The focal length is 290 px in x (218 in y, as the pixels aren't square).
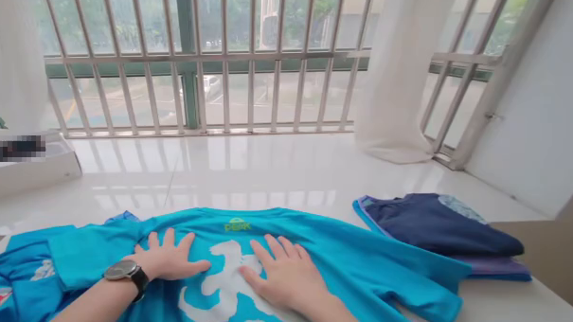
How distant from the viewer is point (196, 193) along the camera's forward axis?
4.881ft

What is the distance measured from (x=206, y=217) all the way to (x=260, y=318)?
0.261m

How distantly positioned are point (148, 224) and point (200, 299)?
217 millimetres

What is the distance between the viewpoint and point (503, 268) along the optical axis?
549 mm

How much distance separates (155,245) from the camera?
19.40 inches

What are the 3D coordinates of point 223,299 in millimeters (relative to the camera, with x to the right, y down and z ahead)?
(-94, 262, 433)

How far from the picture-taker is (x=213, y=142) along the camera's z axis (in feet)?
4.153

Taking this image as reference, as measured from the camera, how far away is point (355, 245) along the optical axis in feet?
1.862

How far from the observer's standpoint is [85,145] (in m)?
1.184

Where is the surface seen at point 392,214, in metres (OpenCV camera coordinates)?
(0.189, 0.129, 0.625)

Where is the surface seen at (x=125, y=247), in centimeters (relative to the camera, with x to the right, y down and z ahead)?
(-26.9, 19.3, 45.9)

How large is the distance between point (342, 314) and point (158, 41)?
1.149 m

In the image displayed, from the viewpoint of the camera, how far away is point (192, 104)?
119.7cm

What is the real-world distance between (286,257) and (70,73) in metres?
1.117

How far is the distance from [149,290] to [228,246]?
16.5 centimetres

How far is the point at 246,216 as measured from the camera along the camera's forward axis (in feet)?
2.008

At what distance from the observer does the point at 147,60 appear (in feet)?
3.245

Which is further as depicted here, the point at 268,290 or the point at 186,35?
the point at 186,35

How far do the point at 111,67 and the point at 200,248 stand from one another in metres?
0.962
